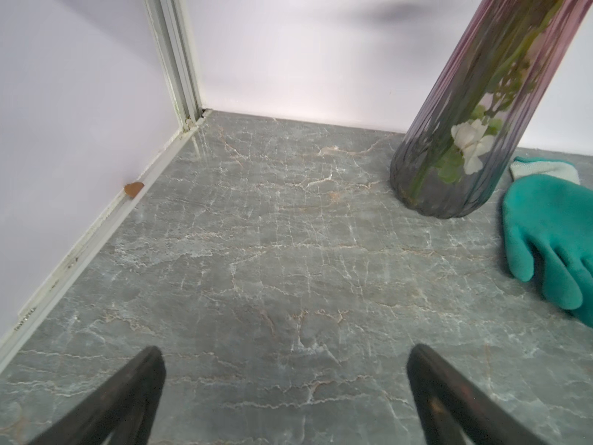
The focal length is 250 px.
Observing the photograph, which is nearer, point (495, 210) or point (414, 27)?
point (495, 210)

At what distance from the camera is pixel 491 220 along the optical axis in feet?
0.937

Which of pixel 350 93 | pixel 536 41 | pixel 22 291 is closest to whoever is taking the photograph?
pixel 536 41

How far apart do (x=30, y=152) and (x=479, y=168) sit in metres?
0.423

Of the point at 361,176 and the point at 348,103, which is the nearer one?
the point at 361,176

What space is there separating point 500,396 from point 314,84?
39.7 centimetres

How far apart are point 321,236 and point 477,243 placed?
0.156 m

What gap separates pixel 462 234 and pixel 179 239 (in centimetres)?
29.1

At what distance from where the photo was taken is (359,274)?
233 mm

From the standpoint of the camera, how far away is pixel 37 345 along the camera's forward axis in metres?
0.179

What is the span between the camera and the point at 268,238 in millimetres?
252

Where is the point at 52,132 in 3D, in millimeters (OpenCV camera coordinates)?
(-250, -86, 238)

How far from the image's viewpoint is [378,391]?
17.7 cm

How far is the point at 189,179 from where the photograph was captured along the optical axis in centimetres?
30.2

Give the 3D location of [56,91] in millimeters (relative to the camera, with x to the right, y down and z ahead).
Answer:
(-246, -125, 238)

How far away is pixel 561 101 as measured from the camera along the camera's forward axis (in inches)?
14.49

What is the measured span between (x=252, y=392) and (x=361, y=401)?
7.3cm

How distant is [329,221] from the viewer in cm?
27.1

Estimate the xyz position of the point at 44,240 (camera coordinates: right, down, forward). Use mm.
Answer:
(-259, 17, 240)

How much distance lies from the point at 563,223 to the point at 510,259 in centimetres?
8.0

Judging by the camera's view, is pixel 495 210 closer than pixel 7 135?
No

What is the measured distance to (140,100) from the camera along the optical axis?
344mm

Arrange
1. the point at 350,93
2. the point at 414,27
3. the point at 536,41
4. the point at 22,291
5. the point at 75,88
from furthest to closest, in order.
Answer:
the point at 350,93, the point at 414,27, the point at 75,88, the point at 22,291, the point at 536,41
